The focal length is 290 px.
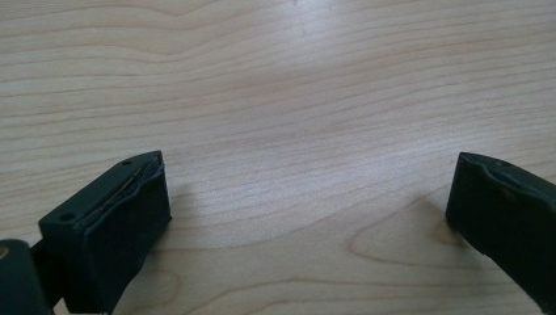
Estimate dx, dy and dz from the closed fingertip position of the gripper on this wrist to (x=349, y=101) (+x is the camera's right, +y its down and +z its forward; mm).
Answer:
(20, -31, 5)

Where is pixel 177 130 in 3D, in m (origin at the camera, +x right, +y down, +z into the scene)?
(-0.040, -0.011, 0.114)

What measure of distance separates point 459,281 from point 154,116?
0.412 feet

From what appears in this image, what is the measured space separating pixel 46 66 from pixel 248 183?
0.109 meters

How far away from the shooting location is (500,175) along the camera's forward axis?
6.9 cm

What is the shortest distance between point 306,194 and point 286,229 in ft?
0.046

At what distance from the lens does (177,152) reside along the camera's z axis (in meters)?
0.110

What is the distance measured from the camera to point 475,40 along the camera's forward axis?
13.0 centimetres

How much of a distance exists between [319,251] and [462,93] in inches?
3.52

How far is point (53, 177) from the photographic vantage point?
0.351 ft

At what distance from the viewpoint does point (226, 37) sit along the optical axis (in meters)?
0.132

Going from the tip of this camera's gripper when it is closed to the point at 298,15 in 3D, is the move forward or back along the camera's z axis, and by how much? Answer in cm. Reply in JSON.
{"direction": "forward", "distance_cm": 2.4}

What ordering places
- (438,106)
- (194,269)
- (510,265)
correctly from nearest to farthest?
1. (510,265)
2. (194,269)
3. (438,106)

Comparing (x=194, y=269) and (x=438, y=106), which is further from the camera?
(x=438, y=106)

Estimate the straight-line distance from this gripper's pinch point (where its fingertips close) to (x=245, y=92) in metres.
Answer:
0.043

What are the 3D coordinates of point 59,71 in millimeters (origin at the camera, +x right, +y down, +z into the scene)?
(-98, -39, 127)

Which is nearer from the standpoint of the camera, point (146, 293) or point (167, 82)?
point (146, 293)

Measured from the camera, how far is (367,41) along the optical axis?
131mm

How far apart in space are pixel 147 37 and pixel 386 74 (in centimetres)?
11.1

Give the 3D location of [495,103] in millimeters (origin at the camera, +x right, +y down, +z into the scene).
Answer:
(90, -23, 117)

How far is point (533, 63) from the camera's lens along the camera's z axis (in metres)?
0.124

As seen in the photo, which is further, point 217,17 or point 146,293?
point 217,17

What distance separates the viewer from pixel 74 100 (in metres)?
0.121

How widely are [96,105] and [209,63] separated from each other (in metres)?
0.051

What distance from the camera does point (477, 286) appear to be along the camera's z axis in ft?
0.294

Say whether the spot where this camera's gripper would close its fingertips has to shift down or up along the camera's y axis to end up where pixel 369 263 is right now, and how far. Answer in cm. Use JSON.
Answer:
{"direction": "down", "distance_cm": 2.7}

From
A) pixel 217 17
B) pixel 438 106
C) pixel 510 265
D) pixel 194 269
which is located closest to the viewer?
pixel 510 265
